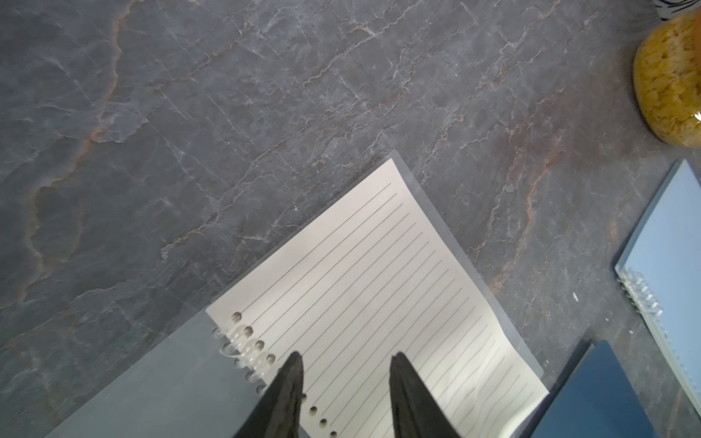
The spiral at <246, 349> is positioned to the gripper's left.
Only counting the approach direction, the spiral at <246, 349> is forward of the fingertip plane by 3.1 centimetres.
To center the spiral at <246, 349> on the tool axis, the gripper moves 5.8 centimetres to the left and 3.5 centimetres down.
